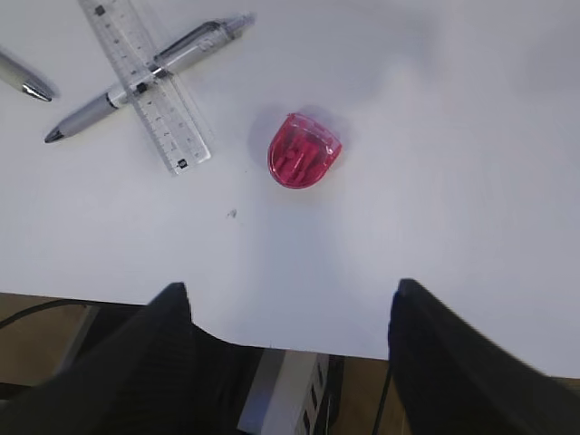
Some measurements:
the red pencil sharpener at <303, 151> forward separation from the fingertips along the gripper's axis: 14.4 centimetres
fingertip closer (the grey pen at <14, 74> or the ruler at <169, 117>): the ruler
